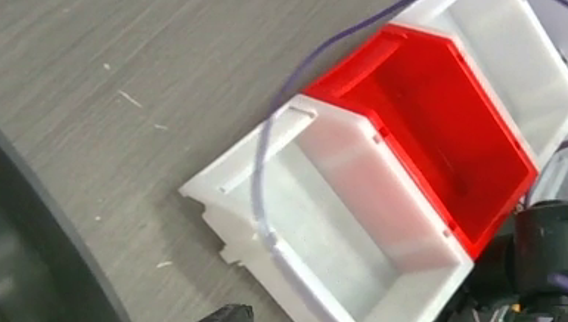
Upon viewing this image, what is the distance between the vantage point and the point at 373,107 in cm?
56.5

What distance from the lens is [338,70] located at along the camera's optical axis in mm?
511

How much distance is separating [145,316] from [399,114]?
28.1 centimetres

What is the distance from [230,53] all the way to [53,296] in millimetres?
272

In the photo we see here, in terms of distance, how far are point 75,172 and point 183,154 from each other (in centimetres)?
7.2

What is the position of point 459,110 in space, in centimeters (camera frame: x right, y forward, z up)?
(15.2, 54.3, 4.5)

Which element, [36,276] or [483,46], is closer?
[36,276]

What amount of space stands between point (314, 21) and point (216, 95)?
0.396ft

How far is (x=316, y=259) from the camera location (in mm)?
497

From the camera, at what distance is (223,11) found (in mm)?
520

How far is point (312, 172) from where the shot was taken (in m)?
0.516

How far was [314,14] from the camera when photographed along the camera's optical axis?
56.3 centimetres

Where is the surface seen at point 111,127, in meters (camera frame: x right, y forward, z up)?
(-0.110, 0.455, 0.020)

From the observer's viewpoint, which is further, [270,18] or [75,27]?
[270,18]

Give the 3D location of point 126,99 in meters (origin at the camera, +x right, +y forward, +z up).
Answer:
(-0.103, 0.465, 0.039)

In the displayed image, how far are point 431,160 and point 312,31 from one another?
0.154 meters

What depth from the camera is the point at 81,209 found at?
43.2 cm

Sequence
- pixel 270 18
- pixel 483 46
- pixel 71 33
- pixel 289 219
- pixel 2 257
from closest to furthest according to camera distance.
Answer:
1. pixel 2 257
2. pixel 71 33
3. pixel 289 219
4. pixel 270 18
5. pixel 483 46

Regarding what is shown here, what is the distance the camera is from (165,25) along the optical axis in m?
0.494

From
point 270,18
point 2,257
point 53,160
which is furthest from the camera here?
point 270,18

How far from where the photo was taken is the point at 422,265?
49.8cm

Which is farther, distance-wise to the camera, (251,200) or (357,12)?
(357,12)

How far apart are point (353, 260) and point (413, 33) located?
195 mm
